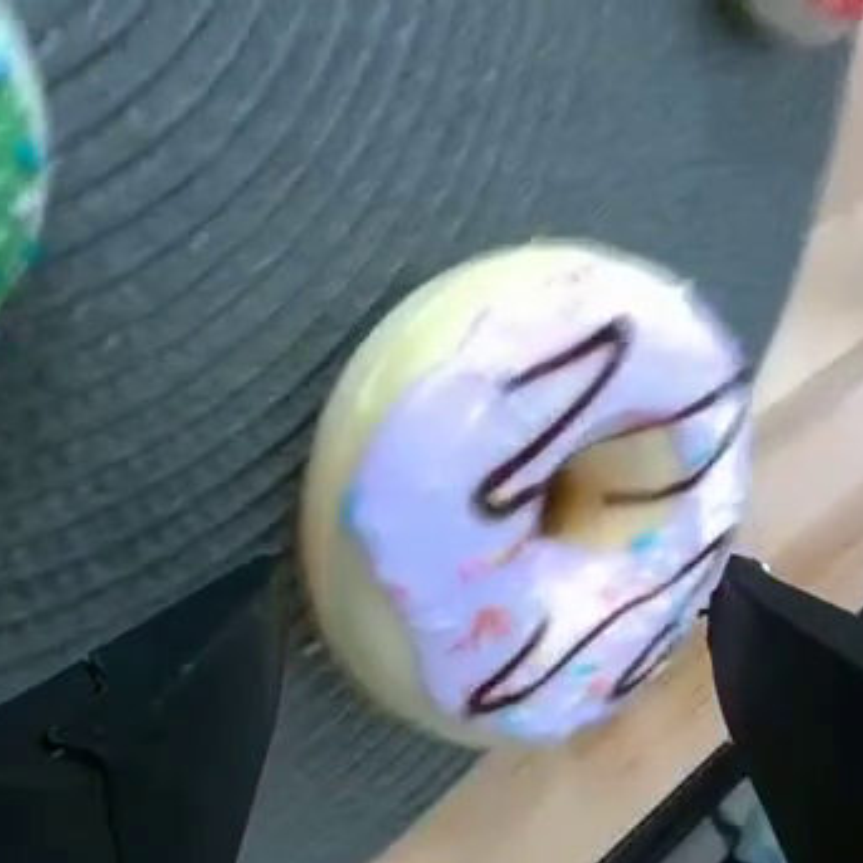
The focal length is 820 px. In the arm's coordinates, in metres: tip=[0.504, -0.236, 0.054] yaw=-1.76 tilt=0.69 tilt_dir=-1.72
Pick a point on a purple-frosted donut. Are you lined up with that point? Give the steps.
Purple-frosted donut: pixel (534, 524)
Going straight down, the gripper lands at: (457, 573)
Error right in the image: about 0.017 m
Error up in the image: about 0.003 m
Image right, in the arm's axes = (cos(yaw), sin(yaw)) = (cos(-1.76), sin(-1.76)) = (-0.188, -0.982)
Image up, in the arm's axes = (-sin(yaw), cos(yaw)) = (0.982, -0.188)
Move = error right * image right + error up * image up = 0.017 * (-0.188, -0.982) + 0.003 * (0.982, -0.188) = (0.000, -0.017) m
Goal = tip + move = (0.504, -0.236) + (0.000, -0.017) = (0.504, -0.253) m
Distance to move = sqrt(0.000^2 + (-0.017)^2) = 0.017 m
Lined up (within 0.02 m)? 0.017 < 0.02, so yes
